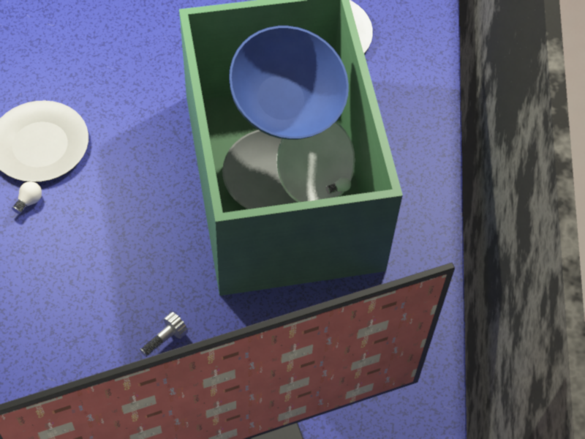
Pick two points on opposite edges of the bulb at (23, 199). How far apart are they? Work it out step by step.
Actual size ≈ 5.4 cm
Opposite edges: (13, 210), (38, 185)
Apparent size = √((38 − 13)² + (210 − 185)²) = 35 px
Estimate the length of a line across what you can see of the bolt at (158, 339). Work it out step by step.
Actual size ≈ 7.3 cm
Opposite edges: (142, 353), (181, 320)
Apparent size = √((181 − 142)² + (353 − 320)²) = 51 px
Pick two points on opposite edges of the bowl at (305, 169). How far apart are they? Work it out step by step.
Actual size ≈ 12.8 cm
Opposite edges: (279, 178), (354, 153)
Apparent size = √((354 − 279)² + (178 − 153)²) = 79 px
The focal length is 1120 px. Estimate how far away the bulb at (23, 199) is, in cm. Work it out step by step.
Depth = focal length × actual size / apparent size = 1120 × 5.4 / 35 = 172.8 cm
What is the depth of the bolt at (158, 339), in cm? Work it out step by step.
Depth = focal length × actual size / apparent size = 1120 × 7.3 / 51 = 160.3 cm
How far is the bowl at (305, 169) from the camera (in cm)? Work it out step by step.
Depth = focal length × actual size / apparent size = 1120 × 12.8 / 79 = 181.5 cm
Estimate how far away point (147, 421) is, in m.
1.263
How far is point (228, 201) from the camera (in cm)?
178.3
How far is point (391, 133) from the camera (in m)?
1.865
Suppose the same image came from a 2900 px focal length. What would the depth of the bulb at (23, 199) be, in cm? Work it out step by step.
Depth = focal length × actual size / apparent size = 2900 × 5.4 / 35 = 447.4 cm
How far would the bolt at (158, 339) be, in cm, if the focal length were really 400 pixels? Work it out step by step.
Depth = focal length × actual size / apparent size = 400 × 7.3 / 51 = 57.3 cm
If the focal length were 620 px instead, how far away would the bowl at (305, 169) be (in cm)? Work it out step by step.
Depth = focal length × actual size / apparent size = 620 × 12.8 / 79 = 100.5 cm
